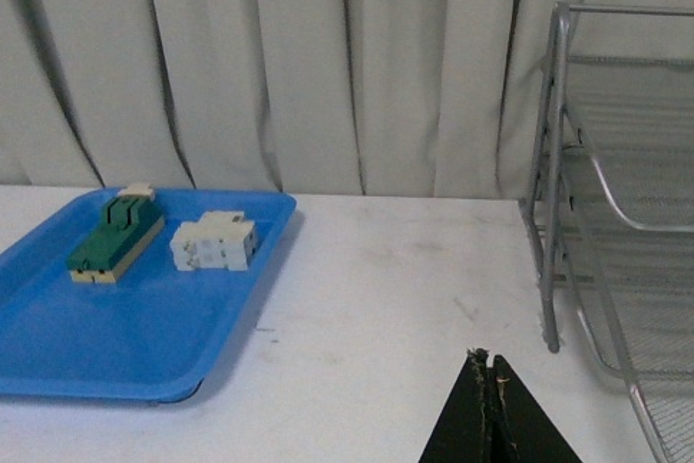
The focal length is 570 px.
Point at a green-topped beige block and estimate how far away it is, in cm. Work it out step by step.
Pixel: (115, 240)
Opposite edges: (80, 281), (153, 194)
Apparent size = √((153 - 80)² + (281 - 194)²) = 114 px
Real size ≈ 12.7 cm
Distance from the camera = focal length · real size / apparent size = 570 · 12.7 / 114 = 63.5 cm
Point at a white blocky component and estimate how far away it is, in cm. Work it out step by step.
Pixel: (214, 242)
Opposite edges: (171, 241), (257, 241)
Apparent size = 257 - 171 = 86 px
Real size ≈ 8.5 cm
Distance from the camera = focal length · real size / apparent size = 570 · 8.5 / 86 = 56.3 cm
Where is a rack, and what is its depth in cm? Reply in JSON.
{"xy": [557, 181], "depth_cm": 50.4}
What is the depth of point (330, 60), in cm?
64.4
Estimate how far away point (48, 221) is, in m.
0.633
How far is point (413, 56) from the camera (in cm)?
65.2
